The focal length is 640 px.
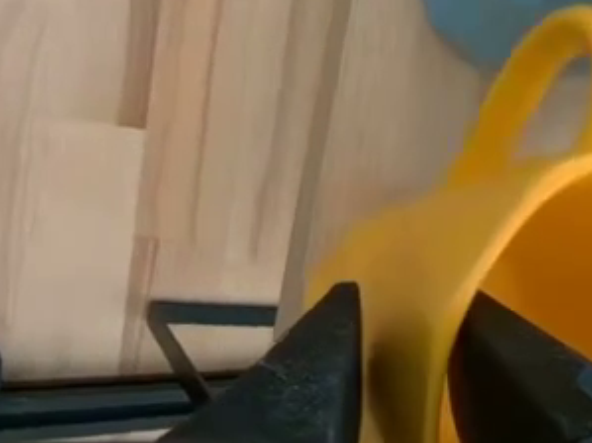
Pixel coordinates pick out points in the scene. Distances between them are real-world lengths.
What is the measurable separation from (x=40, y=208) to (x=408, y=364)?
0.782 ft

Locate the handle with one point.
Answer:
(571, 54)

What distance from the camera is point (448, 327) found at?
0.08 meters

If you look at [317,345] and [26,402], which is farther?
[26,402]

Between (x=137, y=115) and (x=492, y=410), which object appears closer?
(x=492, y=410)

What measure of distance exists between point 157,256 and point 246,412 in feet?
0.85

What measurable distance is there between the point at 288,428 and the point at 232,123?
270 millimetres

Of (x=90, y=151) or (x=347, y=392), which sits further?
(x=90, y=151)

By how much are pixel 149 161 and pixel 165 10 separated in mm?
70

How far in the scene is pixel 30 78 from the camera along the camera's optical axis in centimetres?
27.8

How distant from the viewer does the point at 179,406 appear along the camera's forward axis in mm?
318

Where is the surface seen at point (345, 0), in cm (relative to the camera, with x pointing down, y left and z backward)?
(-6.5, -1.5, -18.4)

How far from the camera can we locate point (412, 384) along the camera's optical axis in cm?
8.7

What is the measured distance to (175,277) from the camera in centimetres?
32.1

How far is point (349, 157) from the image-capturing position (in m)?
0.19

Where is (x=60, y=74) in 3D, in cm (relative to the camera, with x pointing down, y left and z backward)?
(-6.4, 10.1, -28.2)

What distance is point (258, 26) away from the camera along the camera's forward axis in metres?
0.32

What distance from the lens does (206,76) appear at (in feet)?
1.02
